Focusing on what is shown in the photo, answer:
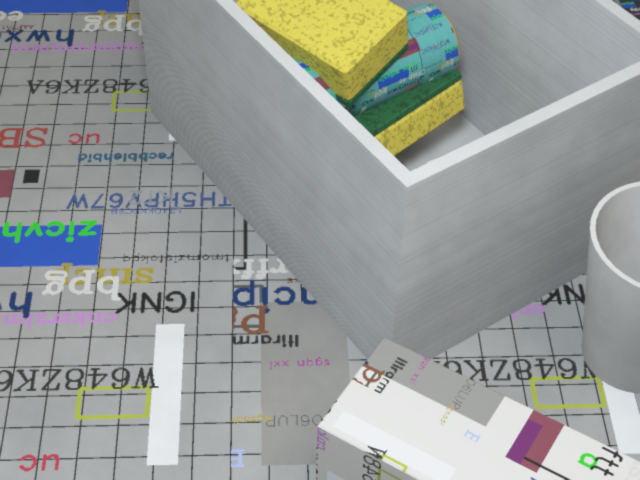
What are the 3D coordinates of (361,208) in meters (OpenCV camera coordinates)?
(0.023, -0.018, 0.679)

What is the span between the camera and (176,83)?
844 millimetres

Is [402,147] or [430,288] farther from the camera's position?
[402,147]

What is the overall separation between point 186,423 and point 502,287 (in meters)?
0.211

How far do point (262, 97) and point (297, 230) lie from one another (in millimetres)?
91

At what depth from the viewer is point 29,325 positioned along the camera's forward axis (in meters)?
0.775

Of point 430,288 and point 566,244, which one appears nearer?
point 430,288

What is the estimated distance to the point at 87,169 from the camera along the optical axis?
2.861 ft

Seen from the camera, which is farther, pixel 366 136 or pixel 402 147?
pixel 402 147

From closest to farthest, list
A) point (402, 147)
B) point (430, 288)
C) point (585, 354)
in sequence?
1. point (430, 288)
2. point (585, 354)
3. point (402, 147)

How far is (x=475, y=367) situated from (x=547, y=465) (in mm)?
135

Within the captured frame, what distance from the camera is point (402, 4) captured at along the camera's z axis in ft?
3.018

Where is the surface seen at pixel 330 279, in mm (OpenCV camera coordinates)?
(7, 25, 757)

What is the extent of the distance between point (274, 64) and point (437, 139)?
229mm

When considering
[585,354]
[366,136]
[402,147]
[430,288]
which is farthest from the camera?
[402,147]

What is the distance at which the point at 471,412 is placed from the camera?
0.651 metres

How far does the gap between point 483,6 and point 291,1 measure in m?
0.142

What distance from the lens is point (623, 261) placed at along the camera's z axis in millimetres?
754

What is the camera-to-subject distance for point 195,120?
84.2 centimetres

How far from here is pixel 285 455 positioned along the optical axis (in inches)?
28.04

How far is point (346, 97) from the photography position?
0.767m

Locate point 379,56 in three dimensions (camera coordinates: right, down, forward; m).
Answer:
(0.038, -0.116, 0.768)

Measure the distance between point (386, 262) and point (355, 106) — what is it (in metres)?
0.149
